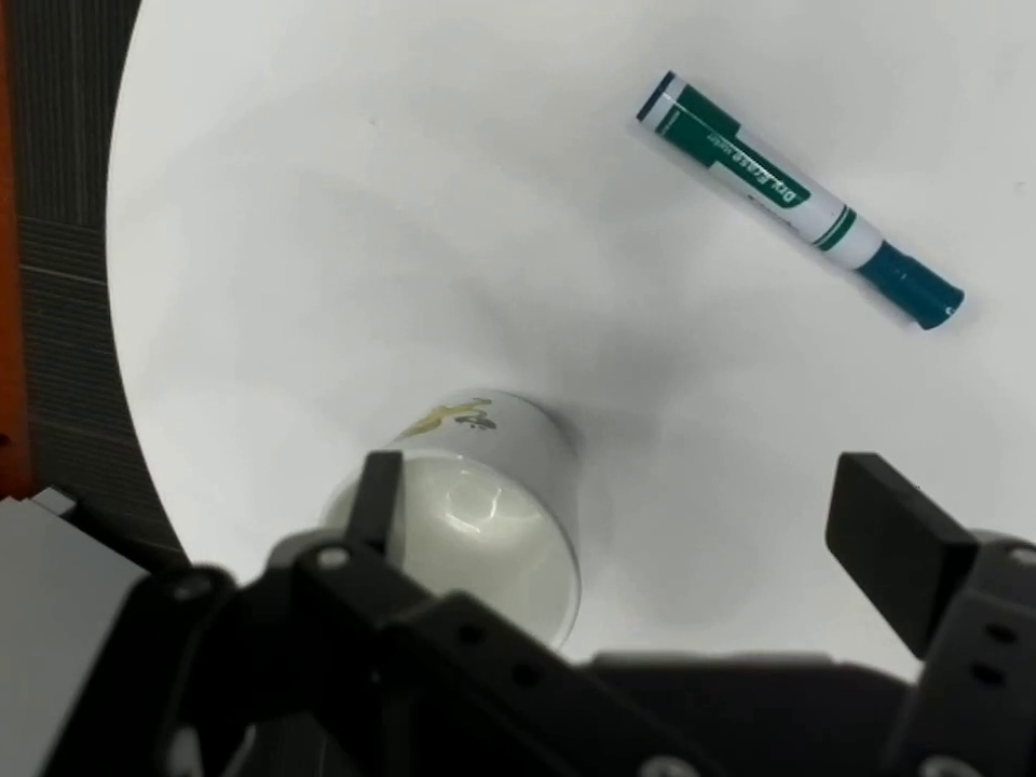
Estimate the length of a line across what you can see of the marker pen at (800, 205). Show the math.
Physical span ≈ 13.1 cm
Endpoints: (651, 93), (948, 316)
Span in the image = √((948 − 651)² + (316 − 93)²) = 371 px
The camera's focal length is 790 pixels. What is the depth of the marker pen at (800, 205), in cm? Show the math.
Distance from the camera = focal length × physical span / span in the image = 790 × 13.1 / 371 = 27.9 cm
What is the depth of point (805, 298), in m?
0.301
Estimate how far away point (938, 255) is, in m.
0.287
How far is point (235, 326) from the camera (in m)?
0.349
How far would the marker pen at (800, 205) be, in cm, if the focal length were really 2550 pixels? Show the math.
Distance from the camera = focal length × physical span / span in the image = 2550 × 13.1 / 371 = 90.0 cm
